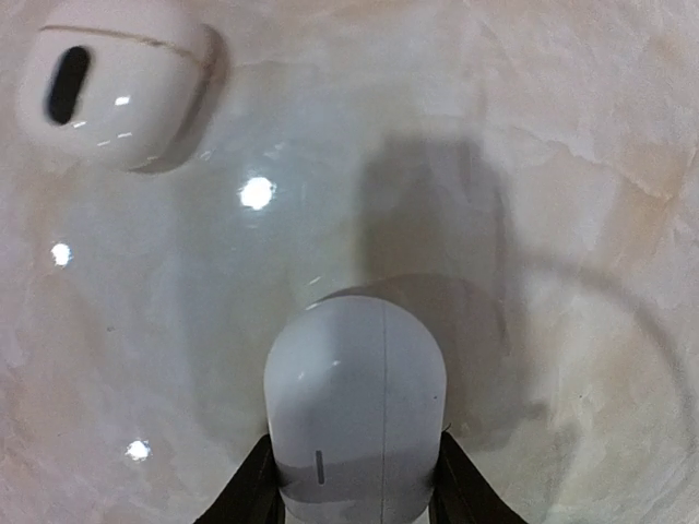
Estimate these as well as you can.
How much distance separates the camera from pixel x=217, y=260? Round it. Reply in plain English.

The estimated depth of pixel x=217, y=260 from the camera is 9 cm.

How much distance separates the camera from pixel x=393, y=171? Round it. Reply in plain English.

Pixel x=393, y=171 lies at roughly 9 cm from the camera.

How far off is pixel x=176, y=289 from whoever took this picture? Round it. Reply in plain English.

The estimated depth of pixel x=176, y=289 from the camera is 9 cm.

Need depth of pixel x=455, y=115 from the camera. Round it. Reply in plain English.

Pixel x=455, y=115 has a depth from the camera of 9 cm.

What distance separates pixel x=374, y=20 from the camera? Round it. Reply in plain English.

The depth of pixel x=374, y=20 is 8 cm.

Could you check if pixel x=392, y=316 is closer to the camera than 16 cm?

Yes.

